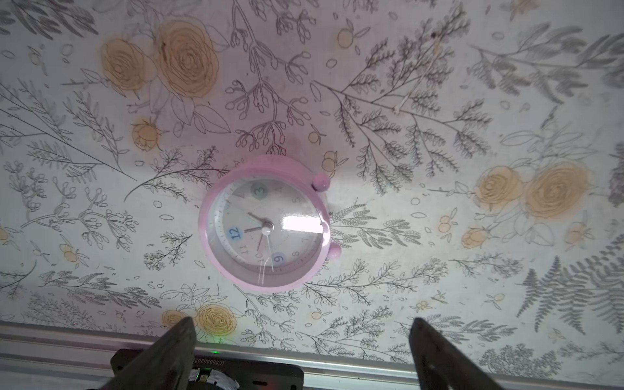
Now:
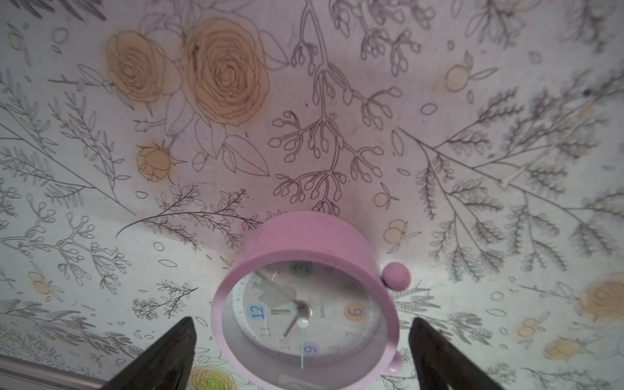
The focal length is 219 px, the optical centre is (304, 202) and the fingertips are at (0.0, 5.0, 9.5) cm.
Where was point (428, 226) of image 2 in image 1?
[352, 152]
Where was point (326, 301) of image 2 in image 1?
[282, 215]
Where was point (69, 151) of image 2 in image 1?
[81, 137]
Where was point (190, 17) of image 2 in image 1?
[156, 23]
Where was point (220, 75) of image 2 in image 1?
[183, 61]
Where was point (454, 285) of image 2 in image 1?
[382, 197]
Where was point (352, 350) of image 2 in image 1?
[309, 253]
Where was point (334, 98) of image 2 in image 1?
[265, 65]
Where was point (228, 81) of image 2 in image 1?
[189, 65]
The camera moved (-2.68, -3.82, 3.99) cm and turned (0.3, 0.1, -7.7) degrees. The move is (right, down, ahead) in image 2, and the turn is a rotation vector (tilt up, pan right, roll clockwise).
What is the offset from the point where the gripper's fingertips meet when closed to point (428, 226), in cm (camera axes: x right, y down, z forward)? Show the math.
Same point in image 1: (352, 152)
Lens distortion: small
Without the rotation = (352, 152) rotated by (-0.3, -0.1, 7.7) degrees = (358, 160)
Parallax in x = 358 - 428 = -70 px
Pixels from centre = 358 - 304 = 54 px
Depth = (focal length * move right - pixels from centre * move ahead) / parallax = (219 * (-2.68) - 54 * 3.99) / (-70) = (-586.92 - 215.46) / (-70) = -802.38 / (-70) = 11.5 cm
Right of the camera = (x - centre x) * depth / focal length = (428 - 304) * 11.5 / 219 = 6.5 cm
Down from the camera = (y - centre y) * depth / focal length = (226 - 202) * 11.5 / 219 = 1.3 cm
Offset = (right, down, depth) - fingertips = (6.5, 1.3, 11.5) - (0.0, 5.0, 9.5) = (6.5, -3.7, 2.0) cm
Between the fingers? no
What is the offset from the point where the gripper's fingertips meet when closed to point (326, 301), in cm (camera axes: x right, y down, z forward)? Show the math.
Same point in image 1: (282, 215)
Lens distortion: small
Without the rotation = (282, 215) rotated by (-0.3, -0.1, 7.7) degrees = (280, 213)
Parallax in y = 213 - 301 = -88 px
Pixels from centre = 213 - 202 = 11 px
Depth = (focal length * move down - pixels from centre * move ahead) / parallax = (219 * (-3.82) - 11 * 3.99) / (-88) = (-836.58 - 43.89) / (-88) = -880.47 / (-88) = 10.0 cm
Right of the camera ~ 1.0 cm
Down from the camera ~ 4.3 cm
Offset = (right, down, depth) - fingertips = (1.0, 4.3, 10.0) - (0.0, 5.0, 9.5) = (1.0, -0.7, 0.5) cm
Between the fingers? maybe
